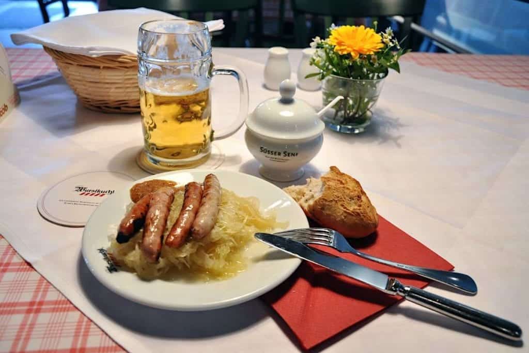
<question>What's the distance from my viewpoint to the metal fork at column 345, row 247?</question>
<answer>about 20.6 inches</answer>
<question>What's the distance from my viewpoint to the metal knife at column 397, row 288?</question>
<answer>about 18.8 inches</answer>
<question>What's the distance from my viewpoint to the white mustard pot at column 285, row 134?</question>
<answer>about 24.3 inches</answer>
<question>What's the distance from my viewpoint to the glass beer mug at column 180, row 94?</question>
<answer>about 24.6 inches</answer>
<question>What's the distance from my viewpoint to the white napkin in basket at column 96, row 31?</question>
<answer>about 32.5 inches</answer>
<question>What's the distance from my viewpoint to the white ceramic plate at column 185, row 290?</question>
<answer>about 18.1 inches</answer>
